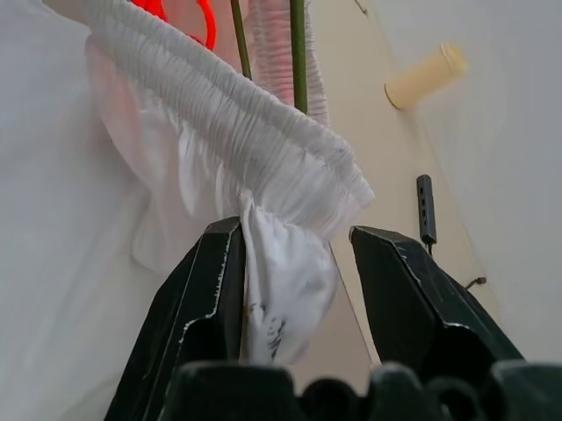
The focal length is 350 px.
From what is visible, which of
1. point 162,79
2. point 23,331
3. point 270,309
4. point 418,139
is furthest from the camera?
point 418,139

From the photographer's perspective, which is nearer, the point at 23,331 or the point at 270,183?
the point at 270,183

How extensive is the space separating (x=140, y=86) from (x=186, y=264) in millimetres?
78

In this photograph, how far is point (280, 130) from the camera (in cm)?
9.2

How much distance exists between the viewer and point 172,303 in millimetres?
64

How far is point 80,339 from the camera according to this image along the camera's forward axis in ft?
0.607

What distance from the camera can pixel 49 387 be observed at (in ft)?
0.561

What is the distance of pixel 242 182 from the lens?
101 mm

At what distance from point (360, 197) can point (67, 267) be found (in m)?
0.172

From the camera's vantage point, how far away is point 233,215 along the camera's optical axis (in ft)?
0.341

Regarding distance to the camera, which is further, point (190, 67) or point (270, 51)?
point (270, 51)

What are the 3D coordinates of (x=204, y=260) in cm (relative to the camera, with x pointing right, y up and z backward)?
(-1.5, -1.0, -7.0)

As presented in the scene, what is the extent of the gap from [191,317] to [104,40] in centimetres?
11.0

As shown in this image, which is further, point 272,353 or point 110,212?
point 110,212

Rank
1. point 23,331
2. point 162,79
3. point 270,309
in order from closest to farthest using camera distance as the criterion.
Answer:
point 270,309
point 162,79
point 23,331

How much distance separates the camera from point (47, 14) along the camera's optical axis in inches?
9.53

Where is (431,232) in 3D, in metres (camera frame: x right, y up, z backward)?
(0.211, -0.032, -0.472)

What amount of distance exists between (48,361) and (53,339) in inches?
0.41

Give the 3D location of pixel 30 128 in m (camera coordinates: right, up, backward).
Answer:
(-0.148, 0.049, -0.208)

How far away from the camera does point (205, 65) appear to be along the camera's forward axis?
10.1 cm

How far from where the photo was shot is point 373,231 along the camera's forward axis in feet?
0.287

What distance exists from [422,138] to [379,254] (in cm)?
63.5

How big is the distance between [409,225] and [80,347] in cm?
41.3
